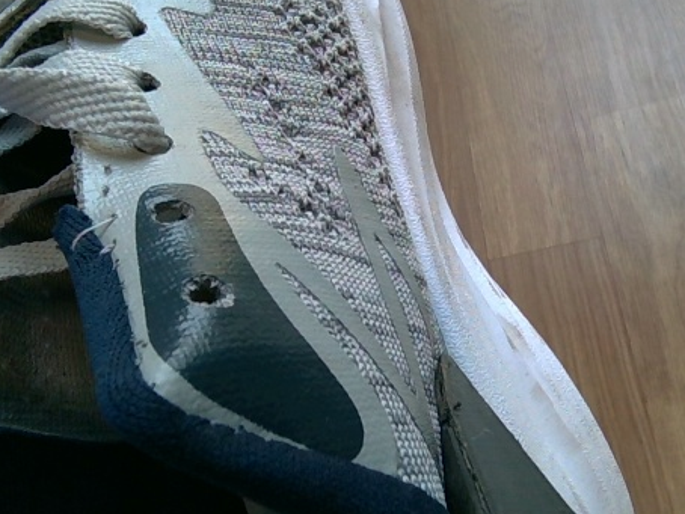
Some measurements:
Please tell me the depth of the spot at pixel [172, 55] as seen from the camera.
0.09 m

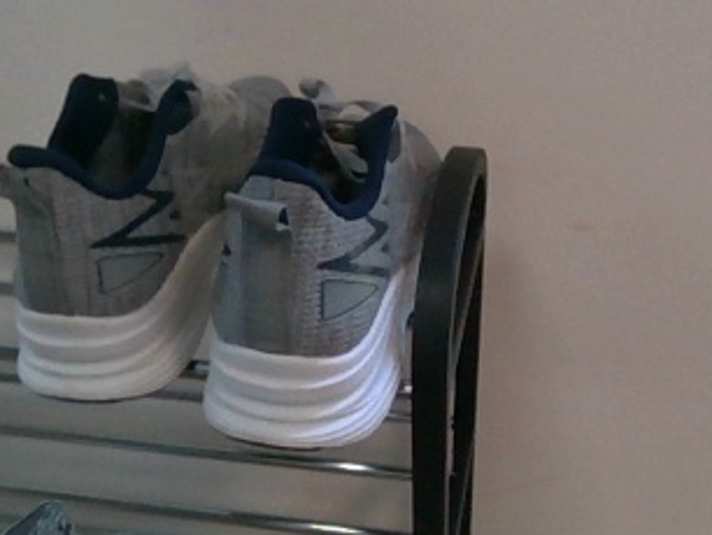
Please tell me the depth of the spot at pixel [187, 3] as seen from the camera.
0.56 m

